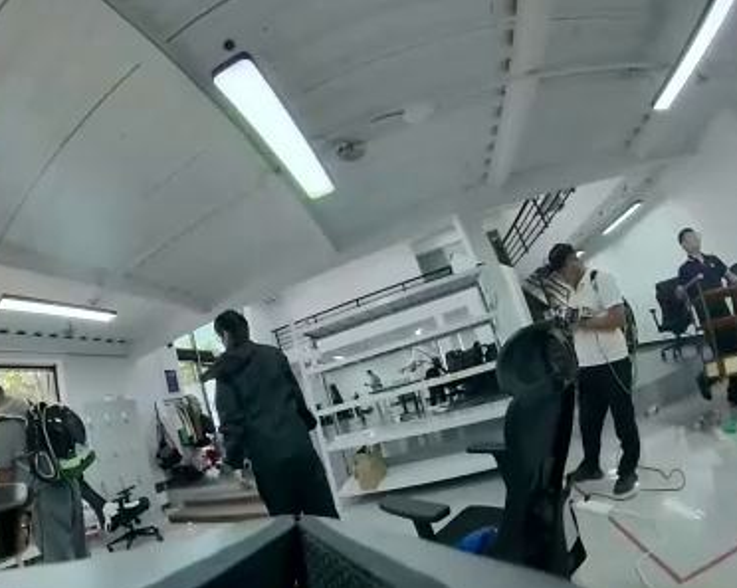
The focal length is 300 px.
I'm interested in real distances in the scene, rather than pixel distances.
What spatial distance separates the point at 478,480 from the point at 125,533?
3.75 meters

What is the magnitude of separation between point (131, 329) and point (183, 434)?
1958 mm

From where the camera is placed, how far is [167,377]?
4.33 meters

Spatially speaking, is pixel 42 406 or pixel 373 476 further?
pixel 373 476

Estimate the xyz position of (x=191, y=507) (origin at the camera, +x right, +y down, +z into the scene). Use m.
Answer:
(-2.255, 2.769, 2.791)

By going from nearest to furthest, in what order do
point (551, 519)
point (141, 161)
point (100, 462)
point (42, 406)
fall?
1. point (551, 519)
2. point (42, 406)
3. point (141, 161)
4. point (100, 462)

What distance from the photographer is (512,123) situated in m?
2.40

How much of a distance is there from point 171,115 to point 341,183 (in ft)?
4.87

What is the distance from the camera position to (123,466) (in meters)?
2.55

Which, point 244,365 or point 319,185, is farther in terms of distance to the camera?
point 319,185

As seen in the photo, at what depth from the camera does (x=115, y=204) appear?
5.566 ft

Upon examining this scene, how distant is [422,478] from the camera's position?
2.42 metres

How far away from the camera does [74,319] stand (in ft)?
8.44

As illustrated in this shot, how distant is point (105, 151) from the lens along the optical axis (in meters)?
1.35

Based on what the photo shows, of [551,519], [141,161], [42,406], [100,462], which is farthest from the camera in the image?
[100,462]

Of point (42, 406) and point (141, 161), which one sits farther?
point (141, 161)

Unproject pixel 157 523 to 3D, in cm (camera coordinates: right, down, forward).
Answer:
(-259.3, 285.2, 242.1)

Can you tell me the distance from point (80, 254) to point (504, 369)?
118.35 inches

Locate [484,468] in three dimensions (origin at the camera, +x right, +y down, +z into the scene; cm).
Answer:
(111.2, 148.6, 239.5)

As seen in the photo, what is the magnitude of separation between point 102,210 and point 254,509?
3.33m

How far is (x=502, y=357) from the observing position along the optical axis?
0.72 meters

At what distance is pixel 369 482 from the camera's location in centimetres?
244.9

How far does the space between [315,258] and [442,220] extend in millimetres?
1479
